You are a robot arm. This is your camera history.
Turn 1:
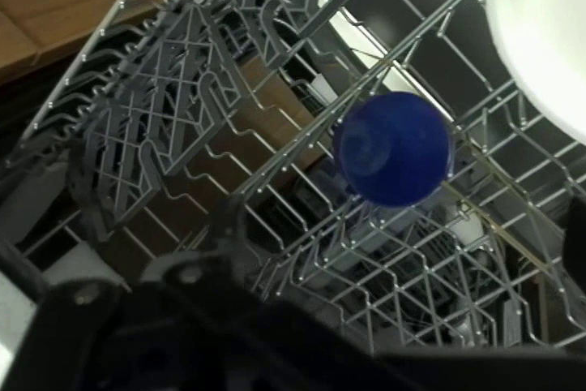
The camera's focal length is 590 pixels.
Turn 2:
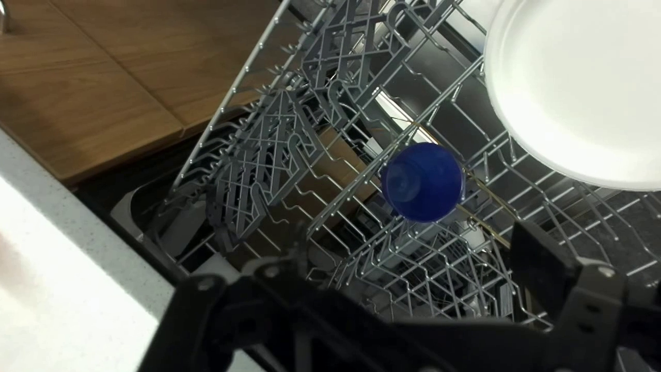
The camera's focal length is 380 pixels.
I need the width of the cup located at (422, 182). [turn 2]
about 0.078 m
